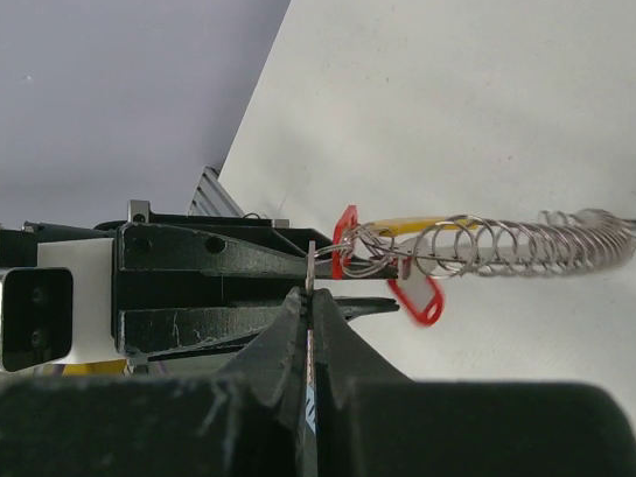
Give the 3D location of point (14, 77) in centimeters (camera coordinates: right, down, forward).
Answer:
(-43.1, -22.9, 63.7)

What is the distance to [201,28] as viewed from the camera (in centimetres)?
73.0

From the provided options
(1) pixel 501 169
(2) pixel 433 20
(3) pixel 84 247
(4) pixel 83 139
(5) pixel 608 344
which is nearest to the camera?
(3) pixel 84 247

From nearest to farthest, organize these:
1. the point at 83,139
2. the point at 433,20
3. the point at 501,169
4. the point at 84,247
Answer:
1. the point at 84,247
2. the point at 501,169
3. the point at 433,20
4. the point at 83,139

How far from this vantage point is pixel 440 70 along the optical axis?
480 millimetres

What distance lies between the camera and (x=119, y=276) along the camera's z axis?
203 millimetres

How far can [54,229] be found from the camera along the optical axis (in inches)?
10.34

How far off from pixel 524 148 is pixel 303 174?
1.019 ft

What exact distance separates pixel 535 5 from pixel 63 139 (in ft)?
2.213

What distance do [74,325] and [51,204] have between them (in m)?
0.652

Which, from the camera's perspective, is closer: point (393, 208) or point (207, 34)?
point (393, 208)

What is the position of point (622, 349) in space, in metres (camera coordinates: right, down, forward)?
(0.217, 0.079, 0.322)

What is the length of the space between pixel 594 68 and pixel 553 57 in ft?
0.124

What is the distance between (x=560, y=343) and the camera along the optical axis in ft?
1.159

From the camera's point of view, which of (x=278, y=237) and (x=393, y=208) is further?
(x=393, y=208)

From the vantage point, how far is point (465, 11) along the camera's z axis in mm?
466

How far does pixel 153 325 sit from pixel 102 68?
2.064ft

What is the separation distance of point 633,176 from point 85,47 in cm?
70.4

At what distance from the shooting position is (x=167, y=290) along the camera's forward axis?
20.9 centimetres

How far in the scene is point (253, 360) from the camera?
0.278 ft

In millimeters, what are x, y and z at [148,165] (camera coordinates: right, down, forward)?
(-301, -131, 806)

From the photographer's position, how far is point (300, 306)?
12.2 centimetres

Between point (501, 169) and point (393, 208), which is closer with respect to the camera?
point (501, 169)
